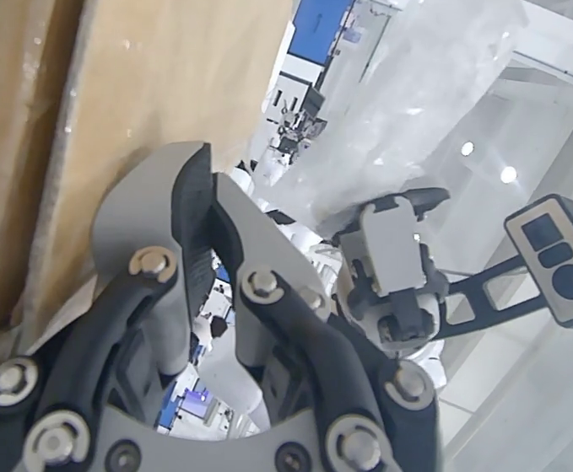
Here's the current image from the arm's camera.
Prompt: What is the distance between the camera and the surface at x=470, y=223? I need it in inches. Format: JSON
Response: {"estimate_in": 239.8}

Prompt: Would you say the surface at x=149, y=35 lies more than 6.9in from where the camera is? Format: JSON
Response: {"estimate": false}

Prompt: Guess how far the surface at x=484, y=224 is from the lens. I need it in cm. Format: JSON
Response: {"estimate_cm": 589.9}

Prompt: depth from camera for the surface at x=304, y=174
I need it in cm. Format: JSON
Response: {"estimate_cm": 24.2}

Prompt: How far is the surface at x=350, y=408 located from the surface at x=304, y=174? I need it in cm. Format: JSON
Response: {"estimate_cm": 18.4}

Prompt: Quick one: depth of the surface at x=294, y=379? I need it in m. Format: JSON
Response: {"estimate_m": 0.080}

